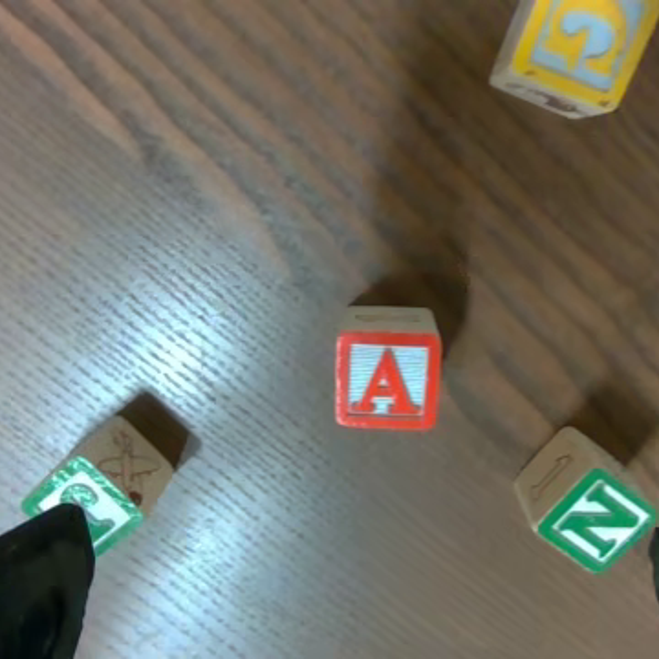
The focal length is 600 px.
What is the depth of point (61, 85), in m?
0.182
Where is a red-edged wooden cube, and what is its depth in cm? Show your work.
Location: (388, 357)
Edges: (388, 308), (388, 429)
Span in pixels = 429 − 308 = 121 px
Real span ≈ 3.7 cm
Distance = focal length × real span ÷ span in pixels = 600 × 3.7 ÷ 121 = 18.3 cm
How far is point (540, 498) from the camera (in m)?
0.193
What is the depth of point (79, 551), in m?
0.094
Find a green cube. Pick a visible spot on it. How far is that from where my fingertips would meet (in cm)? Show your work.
Where the fingertips would meet: pixel (361, 540), depth ≈ 9.5 cm
Green cube: pixel (79, 486), depth ≈ 18.7 cm
Ahead = object depth − fingertip depth = 18.7 − 9.5 = 9.2 cm
Right of the fingertips ≈ -9.0 cm
Down from the fingertips ≈ 1.6 cm
Straight-line distance = √(ahead² + right² + down²) = √(9.2² + (-9.0)² + 1.6²) = 13.0 cm
